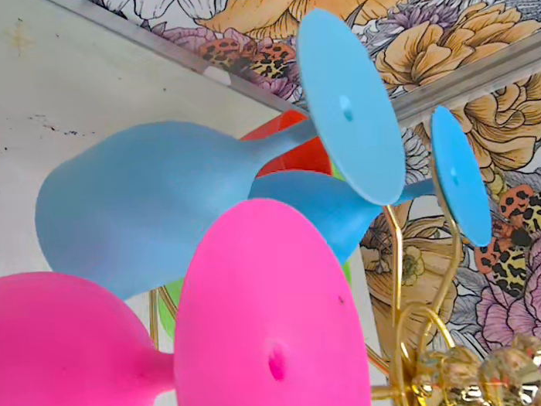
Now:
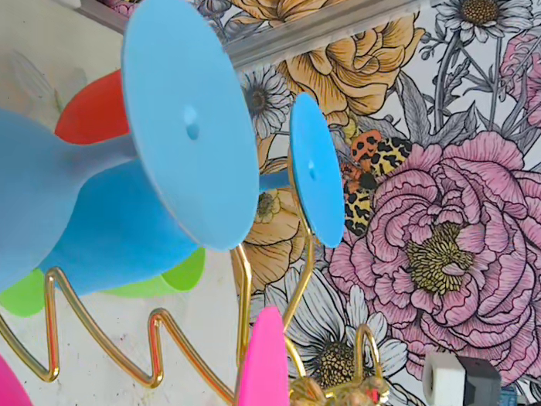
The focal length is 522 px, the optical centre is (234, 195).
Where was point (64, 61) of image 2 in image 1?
[219, 128]
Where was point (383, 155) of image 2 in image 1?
[537, 210]
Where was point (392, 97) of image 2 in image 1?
out of view
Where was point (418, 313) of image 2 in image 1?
out of view
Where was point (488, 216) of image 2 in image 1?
out of view
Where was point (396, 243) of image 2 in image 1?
out of view
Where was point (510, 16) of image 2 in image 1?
out of view
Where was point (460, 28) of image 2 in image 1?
out of view
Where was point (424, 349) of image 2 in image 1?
out of view
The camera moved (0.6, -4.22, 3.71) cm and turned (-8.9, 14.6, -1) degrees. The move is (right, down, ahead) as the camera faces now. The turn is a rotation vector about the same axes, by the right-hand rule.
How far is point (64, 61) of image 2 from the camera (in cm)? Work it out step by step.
In image 1: (219, 128)
Lens distortion: small, but non-square pixels can throw off triangulation
Estimated depth ≈ 57.1 cm
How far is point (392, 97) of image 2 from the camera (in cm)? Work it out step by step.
In image 1: out of view, so can't triangulate
Estimated depth ≈ 80.1 cm
